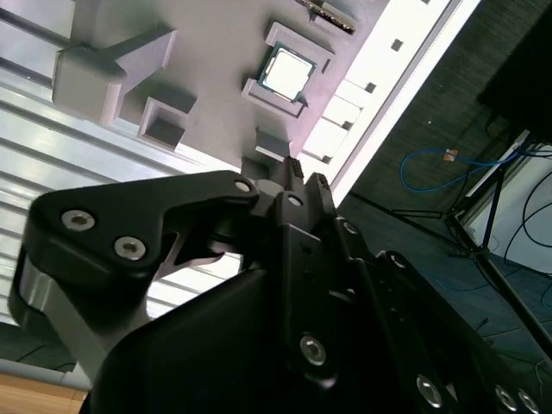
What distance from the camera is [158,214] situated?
85 mm

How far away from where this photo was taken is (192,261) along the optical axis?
0.11 meters

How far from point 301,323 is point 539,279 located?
80.75 inches

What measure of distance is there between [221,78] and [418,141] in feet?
3.69

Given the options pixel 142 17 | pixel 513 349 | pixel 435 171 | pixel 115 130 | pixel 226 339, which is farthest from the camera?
pixel 513 349

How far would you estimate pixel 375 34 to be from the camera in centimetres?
28.5

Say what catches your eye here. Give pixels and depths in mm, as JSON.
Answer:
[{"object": "grey fixture", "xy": [216, 82], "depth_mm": 297}]

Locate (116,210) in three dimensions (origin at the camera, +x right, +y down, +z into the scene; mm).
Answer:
(-37, 1, 80)

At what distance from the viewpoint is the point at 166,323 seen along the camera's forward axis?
0.210 feet

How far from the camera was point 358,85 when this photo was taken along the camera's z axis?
31.0 cm

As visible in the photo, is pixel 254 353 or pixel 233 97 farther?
pixel 233 97

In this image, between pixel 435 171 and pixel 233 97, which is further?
pixel 435 171

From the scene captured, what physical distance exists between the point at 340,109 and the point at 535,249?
1465mm

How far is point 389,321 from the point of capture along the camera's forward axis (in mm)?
80

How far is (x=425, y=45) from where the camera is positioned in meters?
0.29

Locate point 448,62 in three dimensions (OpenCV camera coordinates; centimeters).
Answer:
(56.1, -46.3, 109.8)

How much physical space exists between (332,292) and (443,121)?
130.7cm

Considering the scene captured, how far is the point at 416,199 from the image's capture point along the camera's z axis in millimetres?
1399
